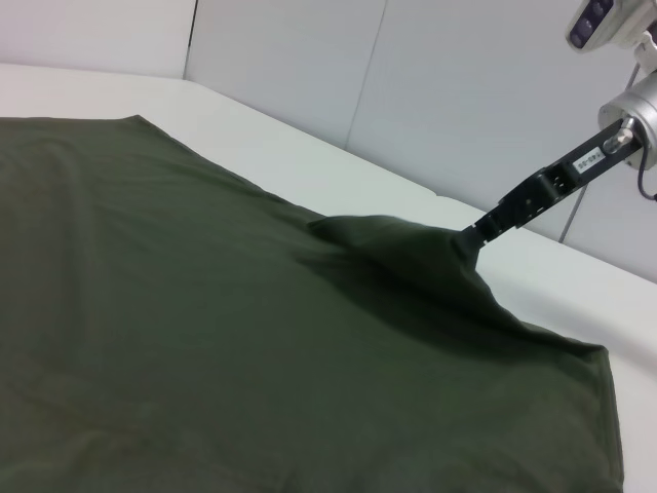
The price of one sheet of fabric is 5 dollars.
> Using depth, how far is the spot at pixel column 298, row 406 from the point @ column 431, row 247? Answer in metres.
0.208 metres
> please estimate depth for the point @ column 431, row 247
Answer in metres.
0.514 metres
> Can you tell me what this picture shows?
A black robotic gripper is pinching and lifting the edge of a dark green cloth spread over a white surface.
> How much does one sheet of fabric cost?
5 dollars
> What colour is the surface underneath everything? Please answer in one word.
White
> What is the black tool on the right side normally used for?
It is used for gripping and holding things.
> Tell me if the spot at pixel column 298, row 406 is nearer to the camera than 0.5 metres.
Yes
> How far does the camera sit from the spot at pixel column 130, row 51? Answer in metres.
1.053 metres
